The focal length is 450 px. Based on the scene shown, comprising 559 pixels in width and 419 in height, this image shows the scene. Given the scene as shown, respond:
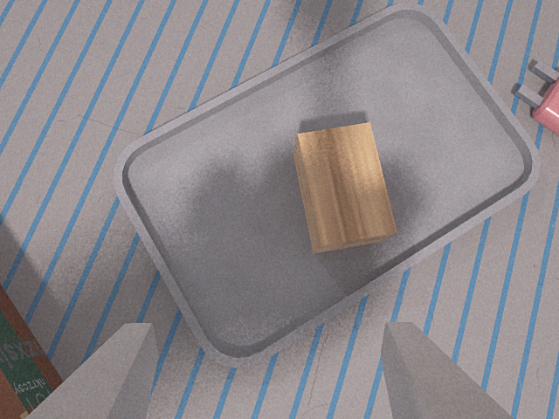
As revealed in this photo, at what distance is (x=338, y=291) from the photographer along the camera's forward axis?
0.262 metres

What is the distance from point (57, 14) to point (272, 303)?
23.3 centimetres

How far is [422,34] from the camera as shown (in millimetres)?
302

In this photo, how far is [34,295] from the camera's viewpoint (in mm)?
257

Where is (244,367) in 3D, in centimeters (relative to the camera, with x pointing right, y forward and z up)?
(-1.9, 24.2, -8.4)

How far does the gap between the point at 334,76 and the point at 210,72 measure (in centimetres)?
8.0

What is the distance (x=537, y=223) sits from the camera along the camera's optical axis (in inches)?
11.01

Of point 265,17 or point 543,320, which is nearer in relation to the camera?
point 543,320

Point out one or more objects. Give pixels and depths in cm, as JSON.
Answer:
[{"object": "block", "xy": [342, 188], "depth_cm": 24.2}, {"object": "tray", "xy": [247, 192], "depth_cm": 27.2}]

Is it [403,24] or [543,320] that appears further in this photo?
[403,24]

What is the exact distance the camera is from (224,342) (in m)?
0.253

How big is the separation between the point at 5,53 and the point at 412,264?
28.4 cm

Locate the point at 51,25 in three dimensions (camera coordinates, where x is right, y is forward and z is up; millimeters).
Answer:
(-148, 294, 120)

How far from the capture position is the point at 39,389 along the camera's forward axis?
220mm

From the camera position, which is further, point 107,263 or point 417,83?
point 417,83

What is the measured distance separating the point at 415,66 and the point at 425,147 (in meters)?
0.056

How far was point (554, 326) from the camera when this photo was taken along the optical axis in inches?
10.47

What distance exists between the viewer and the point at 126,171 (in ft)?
0.882
